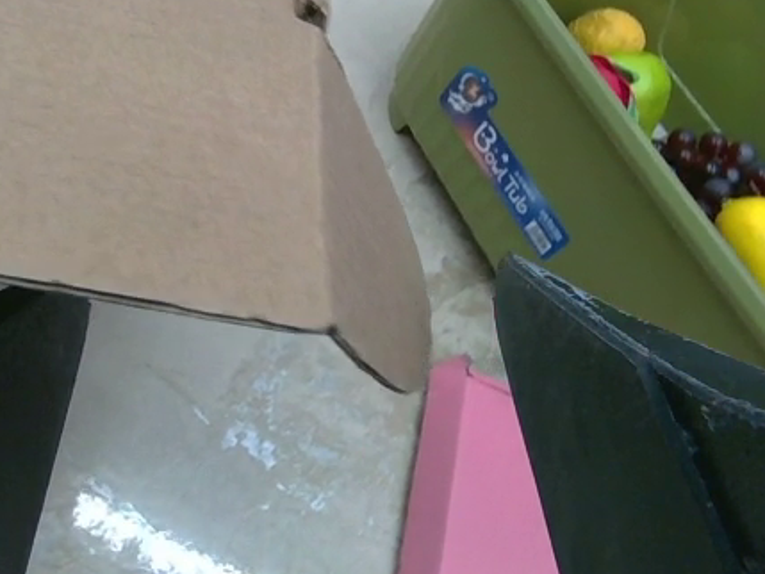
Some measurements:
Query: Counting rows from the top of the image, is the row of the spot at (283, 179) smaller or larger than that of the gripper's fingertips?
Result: smaller
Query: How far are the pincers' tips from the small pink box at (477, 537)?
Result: about 26.4 cm
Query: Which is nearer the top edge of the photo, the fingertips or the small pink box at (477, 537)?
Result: the fingertips
